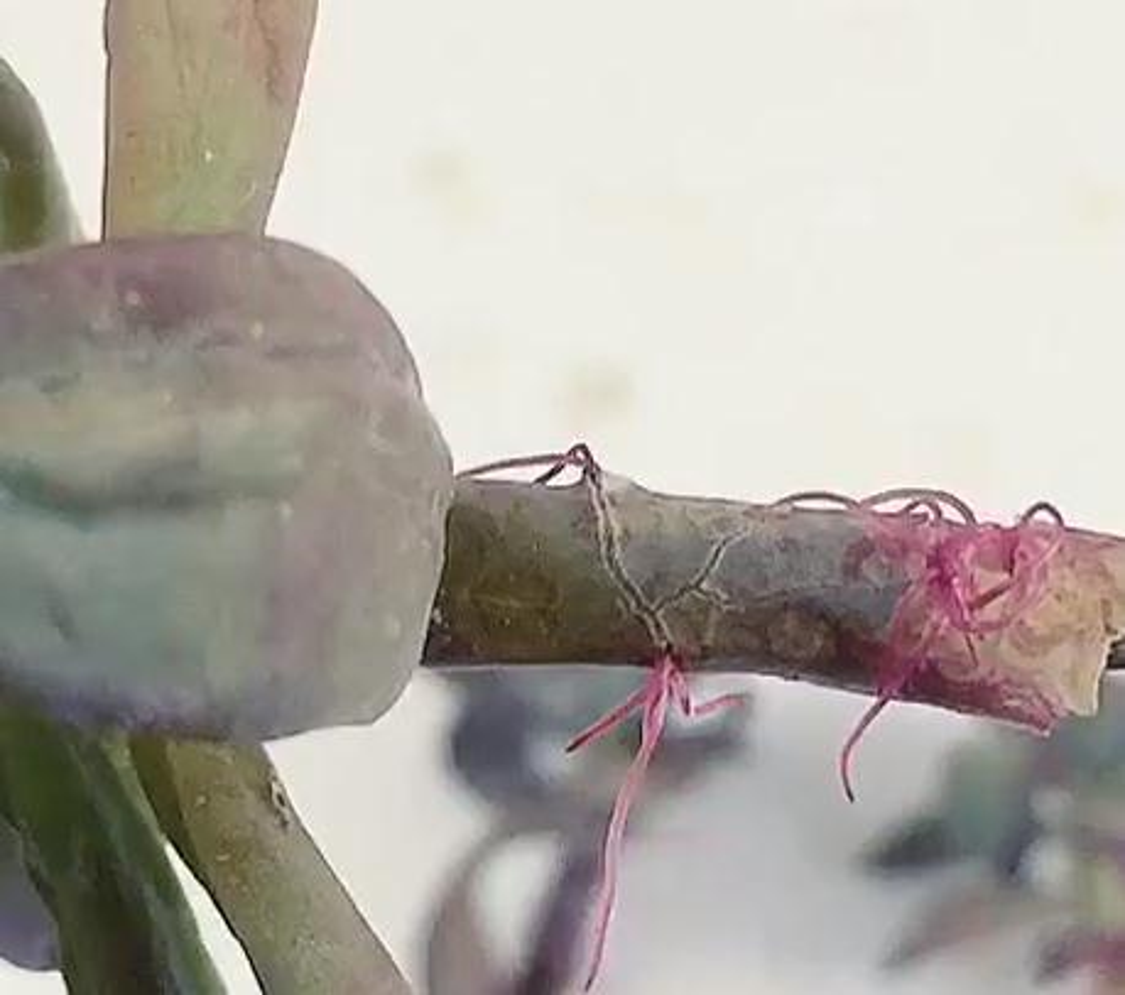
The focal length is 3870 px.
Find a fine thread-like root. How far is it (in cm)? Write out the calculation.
Position in the image: (631, 787)
Endpoints: (587, 988), (672, 653)
Apparent size = √((672 - 587)² + (988 - 653)²) = 346 px
True size ≈ 1.7 cm
Distance = focal length × true size / apparent size = 3870 × 1.7 / 346 = 19.0 cm
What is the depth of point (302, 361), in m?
0.146
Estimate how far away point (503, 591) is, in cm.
18.3
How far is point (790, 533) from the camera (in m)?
0.186
